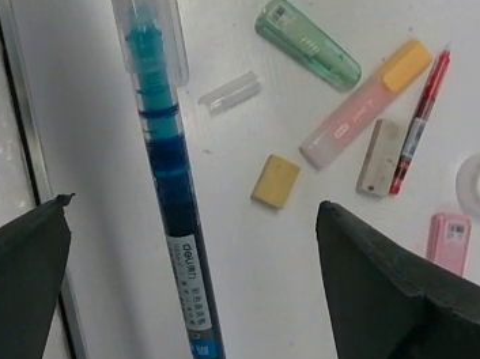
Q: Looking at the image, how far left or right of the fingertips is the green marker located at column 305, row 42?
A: 7.0 centimetres to the right
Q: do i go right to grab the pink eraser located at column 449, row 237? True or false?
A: True
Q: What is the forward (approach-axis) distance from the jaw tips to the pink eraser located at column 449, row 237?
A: Roughly 11.4 centimetres
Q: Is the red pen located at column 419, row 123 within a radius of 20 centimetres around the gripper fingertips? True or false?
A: False
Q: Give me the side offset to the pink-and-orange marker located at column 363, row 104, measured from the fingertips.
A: 11.1 centimetres to the right
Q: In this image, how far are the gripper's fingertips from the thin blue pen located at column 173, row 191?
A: Roughly 2.3 centimetres
